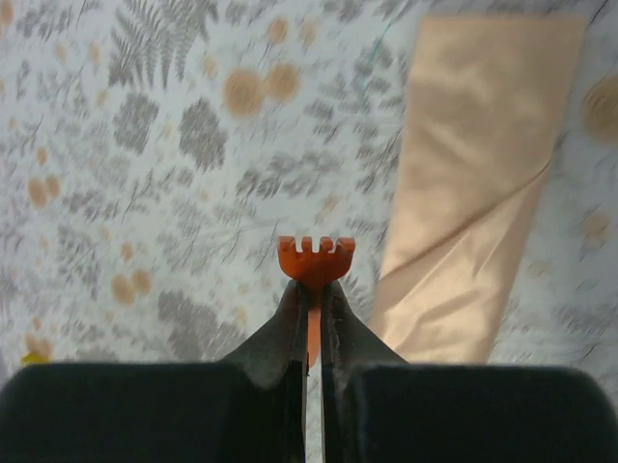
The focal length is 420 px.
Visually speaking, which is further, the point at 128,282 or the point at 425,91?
the point at 128,282

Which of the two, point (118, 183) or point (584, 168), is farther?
point (118, 183)

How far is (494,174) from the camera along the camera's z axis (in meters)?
0.255

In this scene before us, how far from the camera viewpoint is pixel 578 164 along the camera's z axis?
0.786ft

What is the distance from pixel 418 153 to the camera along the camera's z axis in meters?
0.277

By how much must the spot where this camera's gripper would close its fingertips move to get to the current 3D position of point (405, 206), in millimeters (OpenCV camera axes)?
(65, -37, 142)

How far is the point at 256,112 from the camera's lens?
13.55 inches

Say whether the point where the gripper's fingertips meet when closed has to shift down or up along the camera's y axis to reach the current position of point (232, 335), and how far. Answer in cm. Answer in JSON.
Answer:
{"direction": "down", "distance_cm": 8.4}

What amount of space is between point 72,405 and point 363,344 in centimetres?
6.3

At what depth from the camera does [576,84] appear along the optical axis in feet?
0.759

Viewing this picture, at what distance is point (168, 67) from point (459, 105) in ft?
0.858

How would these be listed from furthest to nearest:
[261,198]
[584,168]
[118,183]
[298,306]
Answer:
[118,183], [261,198], [584,168], [298,306]

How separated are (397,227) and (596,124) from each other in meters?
0.132

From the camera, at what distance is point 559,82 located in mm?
233

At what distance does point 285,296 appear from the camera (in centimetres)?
12.4

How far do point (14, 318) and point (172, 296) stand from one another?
1.253 ft

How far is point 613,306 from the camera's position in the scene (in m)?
0.246

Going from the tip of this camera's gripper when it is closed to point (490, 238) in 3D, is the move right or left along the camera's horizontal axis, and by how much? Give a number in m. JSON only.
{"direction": "right", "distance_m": 0.110}

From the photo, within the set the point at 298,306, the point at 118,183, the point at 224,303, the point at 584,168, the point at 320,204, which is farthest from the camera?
the point at 118,183

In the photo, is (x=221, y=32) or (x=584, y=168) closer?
(x=584, y=168)

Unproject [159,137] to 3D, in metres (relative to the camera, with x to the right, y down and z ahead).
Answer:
(-0.144, -0.091, 0.406)

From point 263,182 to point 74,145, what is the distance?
263mm

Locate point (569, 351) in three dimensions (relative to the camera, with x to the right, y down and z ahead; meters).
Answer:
(0.169, 0.078, 0.264)

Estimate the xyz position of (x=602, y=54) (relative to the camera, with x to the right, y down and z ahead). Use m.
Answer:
(0.160, -0.097, 0.223)

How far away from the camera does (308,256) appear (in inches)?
5.16

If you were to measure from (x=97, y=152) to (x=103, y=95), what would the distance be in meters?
0.064

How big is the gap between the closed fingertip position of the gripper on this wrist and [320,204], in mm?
189
